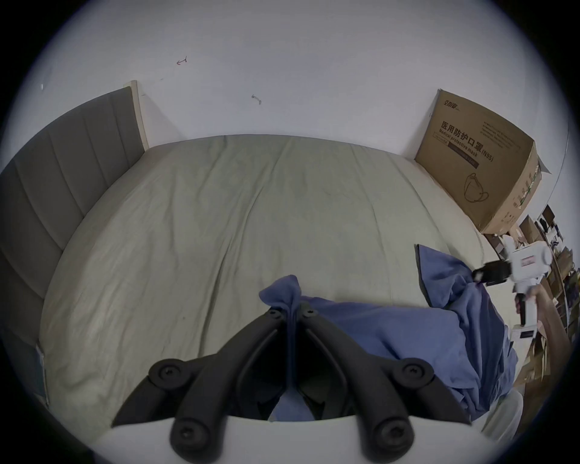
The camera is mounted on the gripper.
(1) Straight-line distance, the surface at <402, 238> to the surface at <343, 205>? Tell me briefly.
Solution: The surface at <402, 238> and the surface at <343, 205> sit about 0.153 meters from each other.
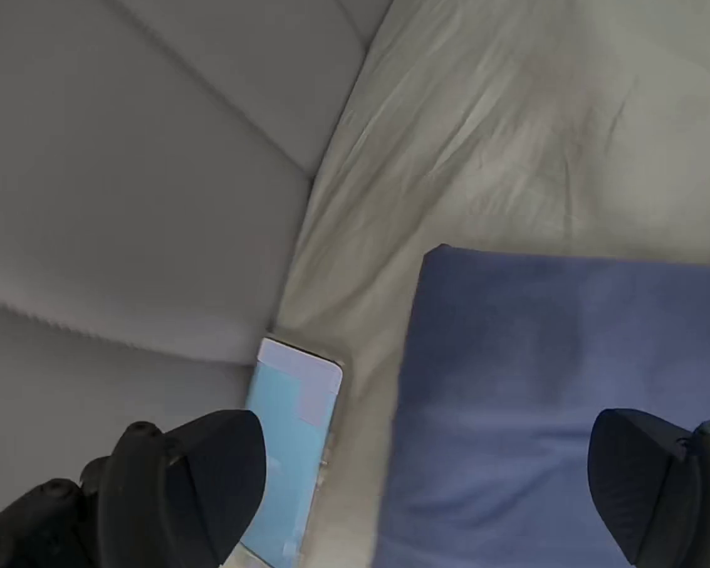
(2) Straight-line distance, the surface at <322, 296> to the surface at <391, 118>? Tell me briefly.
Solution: The surface at <322, 296> and the surface at <391, 118> sit about 0.154 meters from each other.
